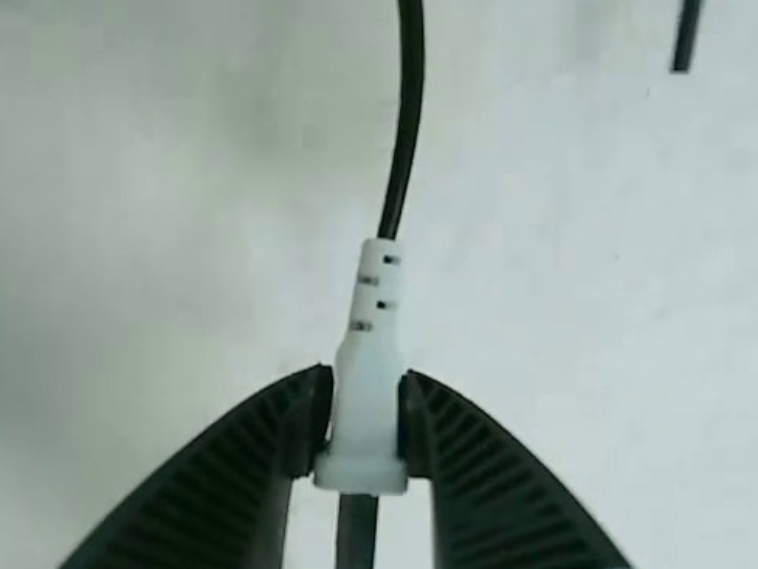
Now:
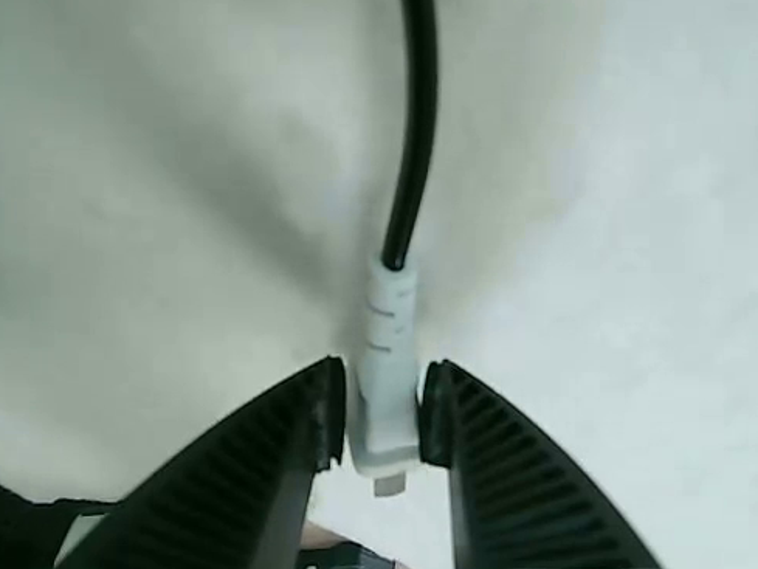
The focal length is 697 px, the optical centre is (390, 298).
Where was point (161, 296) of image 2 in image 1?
[181, 360]
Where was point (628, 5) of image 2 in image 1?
[485, 123]
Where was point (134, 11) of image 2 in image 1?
[202, 139]
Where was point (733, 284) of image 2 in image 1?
[578, 301]
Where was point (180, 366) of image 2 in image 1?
[184, 432]
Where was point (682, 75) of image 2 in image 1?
[520, 161]
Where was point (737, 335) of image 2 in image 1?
[590, 343]
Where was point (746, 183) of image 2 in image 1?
[568, 226]
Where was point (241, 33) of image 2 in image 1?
[267, 149]
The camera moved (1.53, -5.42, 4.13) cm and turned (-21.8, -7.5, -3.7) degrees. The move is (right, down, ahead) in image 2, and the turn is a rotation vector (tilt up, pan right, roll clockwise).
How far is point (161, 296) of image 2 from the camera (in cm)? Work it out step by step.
Same point in image 1: (181, 360)
Lens distortion: small
With the camera's turn undone = (181, 360) rotated by (21.8, 7.5, 3.7) degrees = (277, 80)
Disparity in y = 80 - 296 = -216 px
Pixels from centre = 80 - 298 = -218 px
Depth = (focal length * move down - pixels from centre * move ahead) / disparity = (697 * (-5.42) - (-218) * 4.13) / (-216) = (-3777.74 - (-900.34)) / (-216) = -2877.4 / (-216) = 13.3 cm
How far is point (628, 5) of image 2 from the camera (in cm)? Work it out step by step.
Same point in image 1: (485, 123)
Lens distortion: small
With the camera's turn undone = (485, 123) rotated by (21.8, 7.5, 3.7) degrees = (634, -206)
Disparity in y = -206 - 5 = -211 px
Pixels from centre = -206 - 298 = -504 px
Depth = (focal length * move down - pixels from centre * move ahead) / disparity = (697 * (-5.42) - (-504) * 4.13) / (-211) = (-3777.74 - (-2081.52)) / (-211) = -1696.22 / (-211) = 8.0 cm
